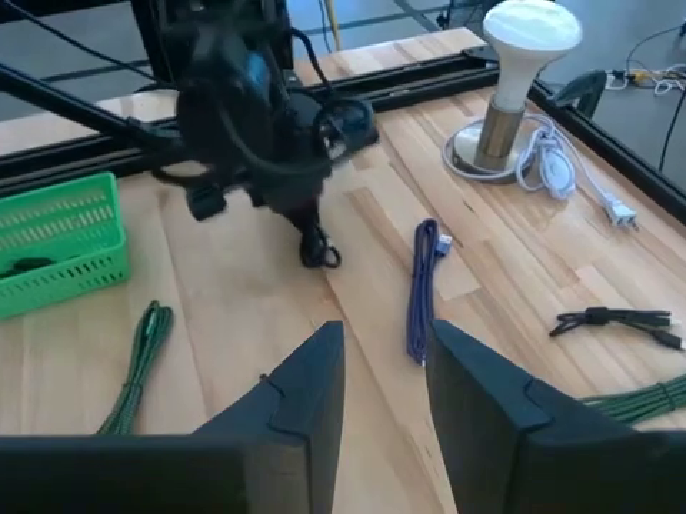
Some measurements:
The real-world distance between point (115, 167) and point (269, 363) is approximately 0.326m.
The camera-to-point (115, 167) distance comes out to 0.552m.
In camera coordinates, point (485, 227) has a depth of 0.501m.
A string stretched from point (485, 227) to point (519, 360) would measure 0.158m.
